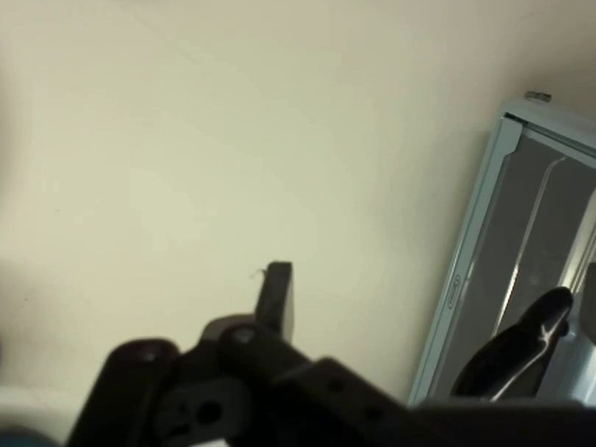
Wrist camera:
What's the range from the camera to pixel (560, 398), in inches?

It's 8.9 in away.

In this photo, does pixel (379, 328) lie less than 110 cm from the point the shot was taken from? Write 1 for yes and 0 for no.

1

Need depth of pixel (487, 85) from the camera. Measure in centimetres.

I'd say 37.4 cm.

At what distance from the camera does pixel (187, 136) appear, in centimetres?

I'd say 38.7 cm.

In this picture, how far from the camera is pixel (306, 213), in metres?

About 0.407 m.

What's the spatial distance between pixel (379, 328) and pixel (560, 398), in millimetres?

Straight line: 222 mm.

